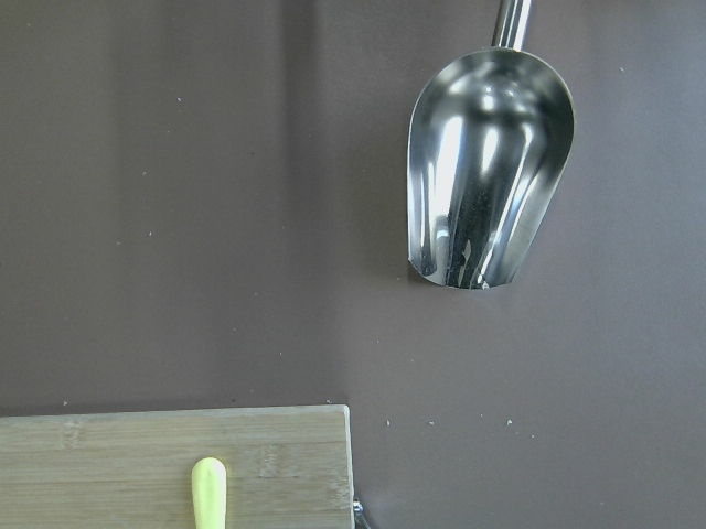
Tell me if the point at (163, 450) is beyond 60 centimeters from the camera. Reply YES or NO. NO
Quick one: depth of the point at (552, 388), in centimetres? 34.0 centimeters
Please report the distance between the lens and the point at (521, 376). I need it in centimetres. 34.1 centimeters
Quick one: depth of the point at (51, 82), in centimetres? 36.2 centimeters
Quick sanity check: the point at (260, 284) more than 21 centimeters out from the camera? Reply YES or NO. YES
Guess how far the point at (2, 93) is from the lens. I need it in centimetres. 36.4 centimeters
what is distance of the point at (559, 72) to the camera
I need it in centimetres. 34.1 centimeters
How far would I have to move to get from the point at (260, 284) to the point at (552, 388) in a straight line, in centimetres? 20.8 centimeters
